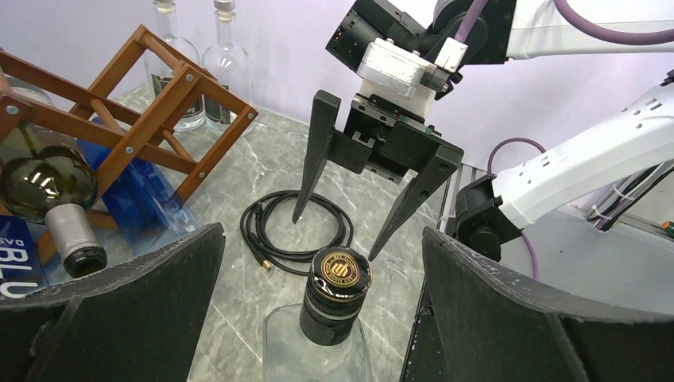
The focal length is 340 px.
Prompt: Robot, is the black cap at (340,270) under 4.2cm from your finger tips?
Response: Yes.

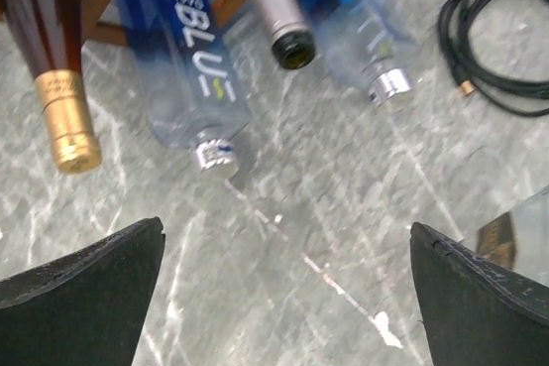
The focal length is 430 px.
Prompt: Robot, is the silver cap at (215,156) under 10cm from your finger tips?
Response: No.

